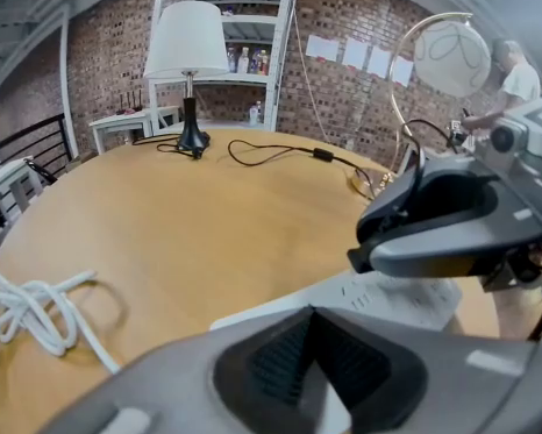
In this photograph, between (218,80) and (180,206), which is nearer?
(180,206)

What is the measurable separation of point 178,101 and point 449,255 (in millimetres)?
2184

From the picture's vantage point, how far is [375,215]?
3.60 inches

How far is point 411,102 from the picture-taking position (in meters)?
1.263

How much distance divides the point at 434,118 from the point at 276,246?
2382 millimetres

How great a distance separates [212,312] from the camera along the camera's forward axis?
5.04 inches

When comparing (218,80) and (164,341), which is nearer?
(164,341)

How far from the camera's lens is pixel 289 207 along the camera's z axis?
0.821 ft

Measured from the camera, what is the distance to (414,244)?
6.4 cm

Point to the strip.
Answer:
(392,300)

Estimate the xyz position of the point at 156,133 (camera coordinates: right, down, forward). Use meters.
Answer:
(-0.901, -0.636, 1.202)

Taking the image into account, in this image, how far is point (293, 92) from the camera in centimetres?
142.9

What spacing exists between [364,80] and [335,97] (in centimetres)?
33.3

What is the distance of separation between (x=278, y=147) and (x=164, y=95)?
184.5 centimetres

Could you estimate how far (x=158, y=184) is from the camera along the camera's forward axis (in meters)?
0.290

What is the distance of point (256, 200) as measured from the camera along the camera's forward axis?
0.261 m

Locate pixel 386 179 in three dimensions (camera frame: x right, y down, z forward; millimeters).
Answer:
(241, -81, 312)

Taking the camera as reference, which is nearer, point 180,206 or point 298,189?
point 180,206
